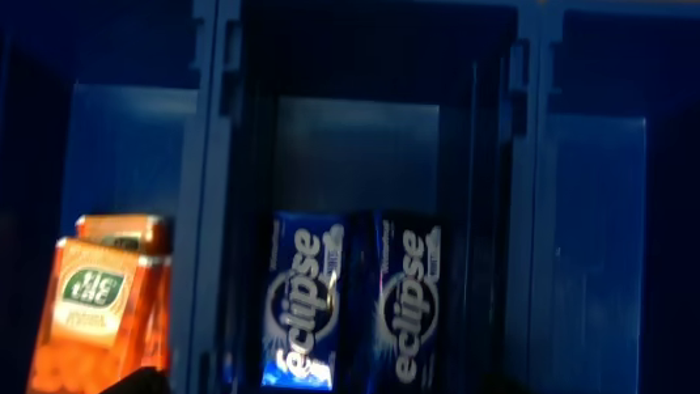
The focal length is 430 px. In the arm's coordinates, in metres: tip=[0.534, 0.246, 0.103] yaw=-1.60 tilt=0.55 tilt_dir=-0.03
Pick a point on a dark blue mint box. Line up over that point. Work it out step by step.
Dark blue mint box: pixel (301, 306)
Spot straight below the gripper: (329, 322)
Offset right in the image ≈ -0.012 m
Offset up in the image ≈ 0.006 m
Image right, in the arm's axes = (cos(yaw), sin(yaw)) = (cos(-1.60), sin(-1.60)) = (-0.029, -1.000)
Image up, in the arm's axes = (-sin(yaw), cos(yaw)) = (1.000, -0.029)
Move = offset right × image right + offset up × image up = -0.012 × (-0.029, -1.000) + 0.006 × (1.000, -0.029) = (0.006, 0.012) m
Goal = tip + move = (0.534, 0.246) + (0.006, 0.012) = (0.540, 0.258) m
Distance to move = √(0.006² + 0.012²) = 0.013 m
Lined up before the move (within 0.02 m)? 0.013 < 0.02, so yes
